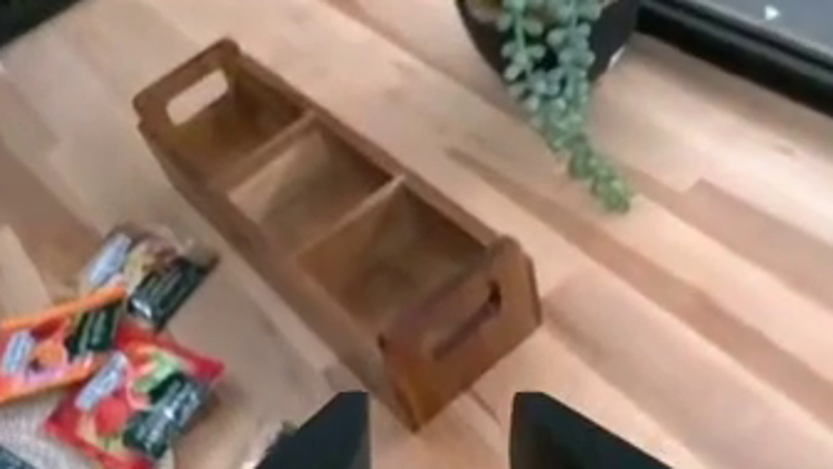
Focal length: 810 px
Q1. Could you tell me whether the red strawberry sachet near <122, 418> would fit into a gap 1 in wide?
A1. No

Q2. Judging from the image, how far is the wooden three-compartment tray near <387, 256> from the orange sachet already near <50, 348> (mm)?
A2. ~182 mm

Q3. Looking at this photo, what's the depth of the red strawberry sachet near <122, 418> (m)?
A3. Maybe 0.38 m.

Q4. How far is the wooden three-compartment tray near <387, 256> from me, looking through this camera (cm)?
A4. About 39 cm.

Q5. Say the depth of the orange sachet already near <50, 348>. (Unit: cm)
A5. 41 cm from the camera.

